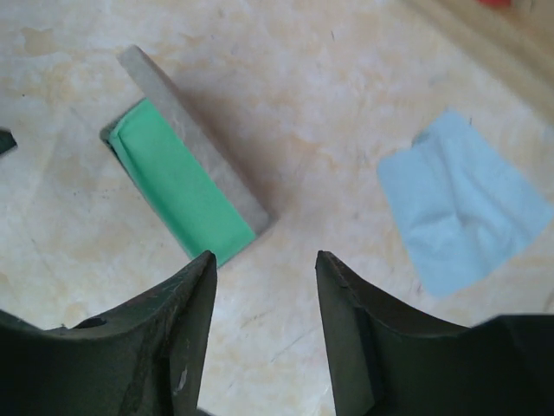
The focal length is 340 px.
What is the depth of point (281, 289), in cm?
30.4
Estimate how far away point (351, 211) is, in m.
0.304
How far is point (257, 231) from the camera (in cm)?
22.4
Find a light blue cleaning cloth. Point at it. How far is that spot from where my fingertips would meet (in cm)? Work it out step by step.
Where the fingertips would meet: at (268, 257), depth ≈ 14.9 cm
Light blue cleaning cloth: at (466, 211), depth ≈ 30.0 cm
Ahead = object depth - fingertip depth = 30.0 - 14.9 = 15.1 cm
Right of the fingertips ≈ 17.2 cm
Down from the fingertips ≈ -1.9 cm
Straight-line distance = sqrt(ahead^2 + right^2 + down^2) = sqrt(15.1^2 + 17.2^2 + (-1.9)^2) = 23.0 cm
